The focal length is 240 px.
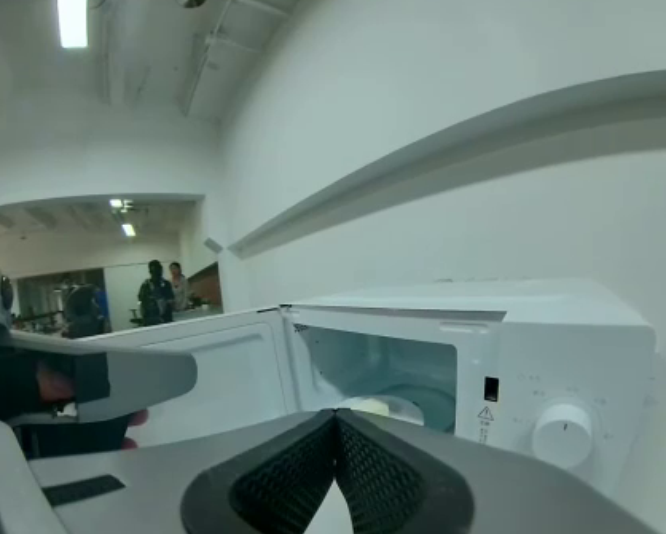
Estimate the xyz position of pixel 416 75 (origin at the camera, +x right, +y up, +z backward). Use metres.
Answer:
(0.304, 0.719, -0.754)

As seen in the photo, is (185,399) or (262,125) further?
(262,125)

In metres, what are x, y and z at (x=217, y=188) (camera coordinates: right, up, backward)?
(-1.353, 0.931, -2.652)

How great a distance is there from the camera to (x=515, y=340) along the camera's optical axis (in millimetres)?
125

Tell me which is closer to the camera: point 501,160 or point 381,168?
point 501,160

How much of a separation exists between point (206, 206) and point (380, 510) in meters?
2.991

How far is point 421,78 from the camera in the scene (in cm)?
74.4

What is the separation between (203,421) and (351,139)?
44.67 inches

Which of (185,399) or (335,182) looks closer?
(185,399)

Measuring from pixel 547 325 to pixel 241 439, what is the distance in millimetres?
166

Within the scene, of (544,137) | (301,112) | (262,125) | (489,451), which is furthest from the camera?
(262,125)

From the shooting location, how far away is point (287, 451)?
0.068m

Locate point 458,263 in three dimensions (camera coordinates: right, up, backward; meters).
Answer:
(0.485, 0.017, -0.875)

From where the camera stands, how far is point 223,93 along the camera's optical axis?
225.0 centimetres

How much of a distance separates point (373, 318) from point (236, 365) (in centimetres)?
23.7

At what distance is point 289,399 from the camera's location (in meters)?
0.383

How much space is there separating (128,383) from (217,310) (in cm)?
355.8

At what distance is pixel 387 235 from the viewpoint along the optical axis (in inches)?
44.34

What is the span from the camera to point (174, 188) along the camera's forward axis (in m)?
2.350

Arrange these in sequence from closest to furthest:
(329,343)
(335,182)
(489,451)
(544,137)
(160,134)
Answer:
(489,451) < (329,343) < (544,137) < (335,182) < (160,134)

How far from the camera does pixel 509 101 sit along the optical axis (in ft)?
1.778

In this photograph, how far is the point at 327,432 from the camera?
0.088 m

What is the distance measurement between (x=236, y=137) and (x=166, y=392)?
2.612 m
